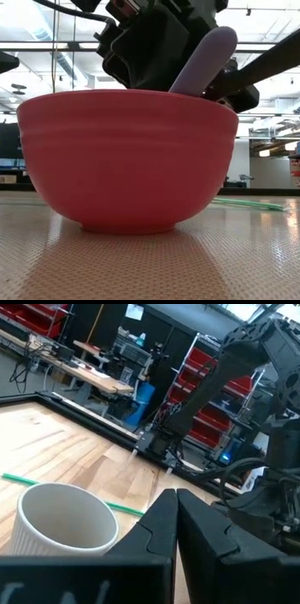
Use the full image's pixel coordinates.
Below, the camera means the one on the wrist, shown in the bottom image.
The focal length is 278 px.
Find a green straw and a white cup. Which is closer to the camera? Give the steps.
Green straw: pixel (17, 479), depth ≈ 41.6 cm
White cup: pixel (67, 523), depth ≈ 26.0 cm
Compare the depths: 26.0 < 41.6
Closer to the camera: white cup
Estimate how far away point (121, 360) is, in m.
2.804
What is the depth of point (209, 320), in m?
4.032
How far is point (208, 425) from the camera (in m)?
3.635
